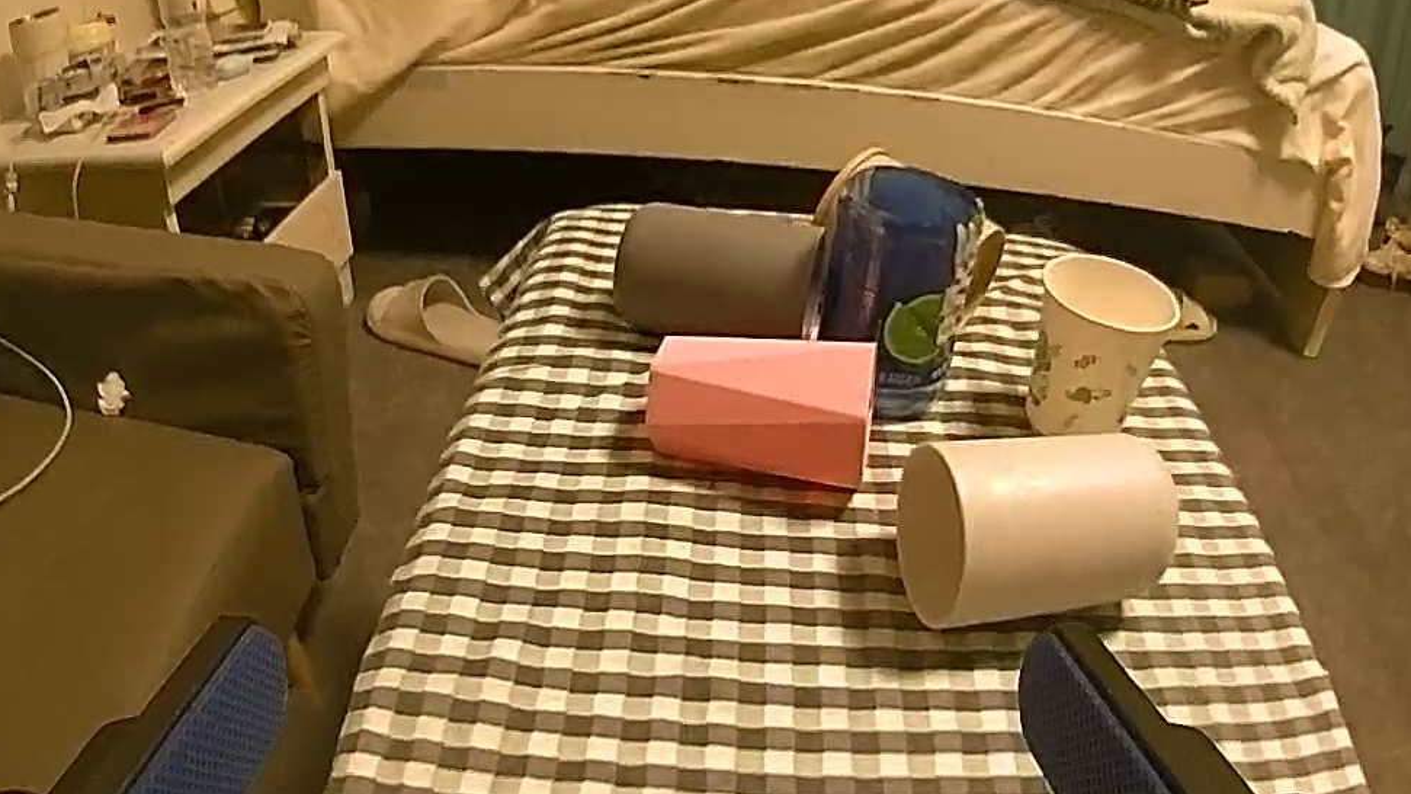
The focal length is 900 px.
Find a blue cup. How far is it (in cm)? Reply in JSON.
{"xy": [903, 288], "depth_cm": 39.2}
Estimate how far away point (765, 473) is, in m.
0.40
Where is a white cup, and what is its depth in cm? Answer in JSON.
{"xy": [1041, 531], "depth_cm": 29.5}
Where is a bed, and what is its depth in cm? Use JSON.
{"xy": [830, 5], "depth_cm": 121.1}
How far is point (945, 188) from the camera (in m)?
0.41
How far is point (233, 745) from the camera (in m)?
0.09
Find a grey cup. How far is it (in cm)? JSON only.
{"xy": [721, 269], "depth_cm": 44.2}
